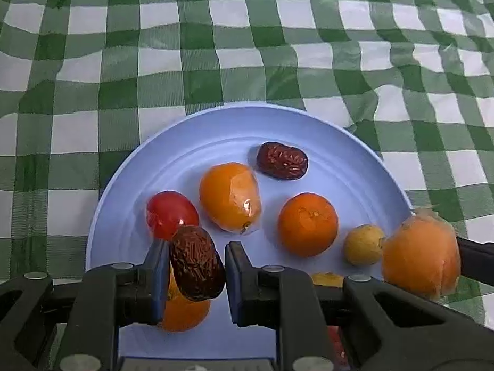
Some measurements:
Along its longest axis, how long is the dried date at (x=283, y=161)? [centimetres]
roughly 3 cm
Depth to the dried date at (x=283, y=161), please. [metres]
roughly 0.25 m
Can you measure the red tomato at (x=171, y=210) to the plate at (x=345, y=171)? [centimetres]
roughly 12 cm
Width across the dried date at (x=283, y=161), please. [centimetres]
roughly 2 cm
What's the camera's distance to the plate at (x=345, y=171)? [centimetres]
roughly 25 cm
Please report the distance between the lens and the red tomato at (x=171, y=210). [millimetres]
roughly 219 mm
